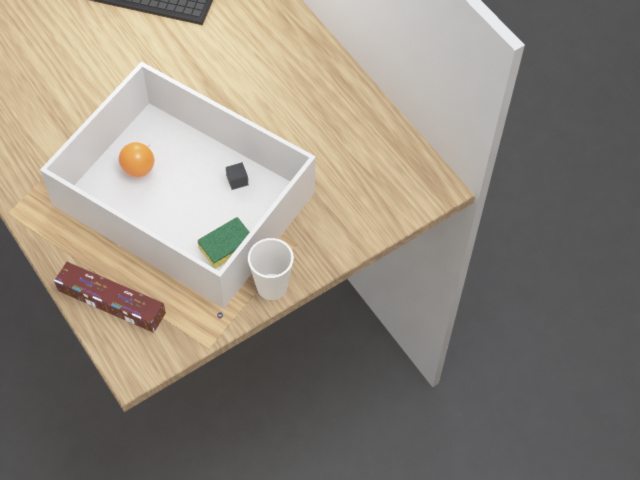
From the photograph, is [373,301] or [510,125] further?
[510,125]

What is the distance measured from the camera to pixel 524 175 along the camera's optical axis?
3.328 m

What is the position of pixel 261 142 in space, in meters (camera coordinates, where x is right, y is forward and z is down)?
(-0.110, 2.161, -0.183)

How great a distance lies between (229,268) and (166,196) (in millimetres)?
275

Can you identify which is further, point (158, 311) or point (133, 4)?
point (133, 4)

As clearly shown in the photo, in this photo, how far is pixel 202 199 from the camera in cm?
219.0

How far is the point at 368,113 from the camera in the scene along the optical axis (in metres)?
2.304

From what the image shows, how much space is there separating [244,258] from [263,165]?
260 mm

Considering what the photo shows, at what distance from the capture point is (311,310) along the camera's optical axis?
3.098 metres

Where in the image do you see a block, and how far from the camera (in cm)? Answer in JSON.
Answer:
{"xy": [237, 176], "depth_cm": 217.6}

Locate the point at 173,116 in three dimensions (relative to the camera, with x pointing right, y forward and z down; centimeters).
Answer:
(-29.2, 228.7, -24.6)

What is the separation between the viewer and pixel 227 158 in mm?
2239

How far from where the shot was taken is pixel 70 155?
6.999ft

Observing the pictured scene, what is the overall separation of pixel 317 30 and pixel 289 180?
1.267 feet

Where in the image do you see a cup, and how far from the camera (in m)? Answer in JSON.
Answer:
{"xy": [271, 263], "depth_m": 2.083}

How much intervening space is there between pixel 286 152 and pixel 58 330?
1.190 metres

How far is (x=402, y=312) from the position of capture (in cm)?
289.9

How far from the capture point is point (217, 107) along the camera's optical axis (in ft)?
7.075

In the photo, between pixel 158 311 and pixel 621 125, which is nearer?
pixel 158 311
